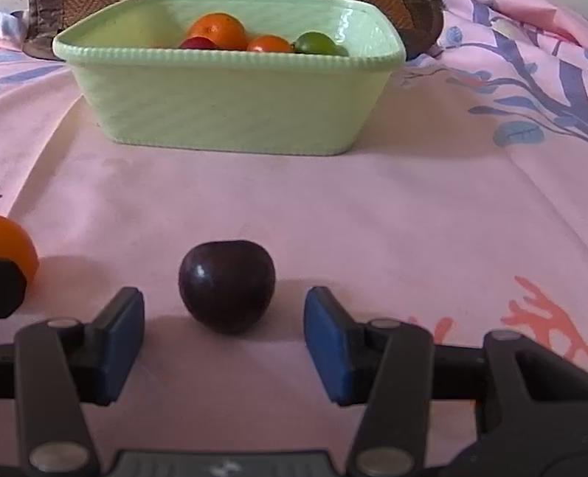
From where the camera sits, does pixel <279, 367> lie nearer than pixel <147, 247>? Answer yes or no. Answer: Yes.
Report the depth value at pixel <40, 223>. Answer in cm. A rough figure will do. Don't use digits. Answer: Twenty centimetres.
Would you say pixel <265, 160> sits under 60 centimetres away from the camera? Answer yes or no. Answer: Yes.
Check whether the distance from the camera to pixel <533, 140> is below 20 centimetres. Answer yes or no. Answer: No.
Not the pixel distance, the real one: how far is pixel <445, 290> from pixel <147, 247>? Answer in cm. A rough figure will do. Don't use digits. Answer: Eleven centimetres.
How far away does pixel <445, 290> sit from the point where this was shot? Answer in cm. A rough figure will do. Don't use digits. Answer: Nineteen centimetres.
